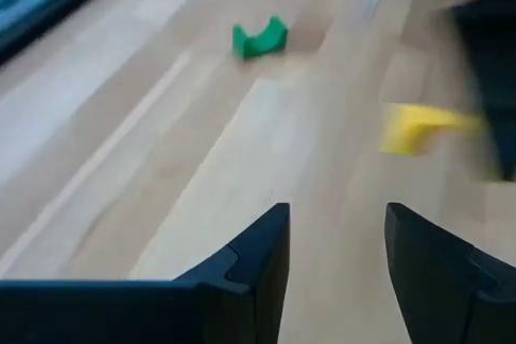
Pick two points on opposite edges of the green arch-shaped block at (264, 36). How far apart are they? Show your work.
Physical size ≈ 7.0 cm
Endpoints: (232, 44), (288, 31)
Apparent size = √((288 − 232)² + (44 − 31)²) = 57 px
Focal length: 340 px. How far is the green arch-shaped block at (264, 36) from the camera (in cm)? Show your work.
Depth = focal length × physical size / apparent size = 340 × 7.0 / 57 = 41.8 cm
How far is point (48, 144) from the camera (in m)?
0.32
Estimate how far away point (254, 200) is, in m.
0.32
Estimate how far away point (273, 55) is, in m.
0.43
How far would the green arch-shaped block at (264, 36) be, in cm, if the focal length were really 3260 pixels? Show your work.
Depth = focal length × physical size / apparent size = 3260 × 7.0 / 57 = 400.4 cm
